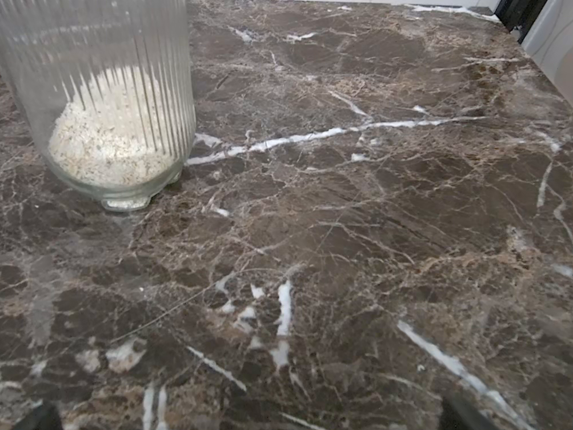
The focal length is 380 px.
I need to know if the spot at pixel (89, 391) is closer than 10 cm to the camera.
no
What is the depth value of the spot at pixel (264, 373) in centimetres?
16.5 cm
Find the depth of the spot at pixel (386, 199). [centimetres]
23.0 cm
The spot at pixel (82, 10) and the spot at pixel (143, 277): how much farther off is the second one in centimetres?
6.8 cm
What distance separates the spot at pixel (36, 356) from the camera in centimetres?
15.4 cm
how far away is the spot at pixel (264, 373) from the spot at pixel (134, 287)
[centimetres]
7.1 cm
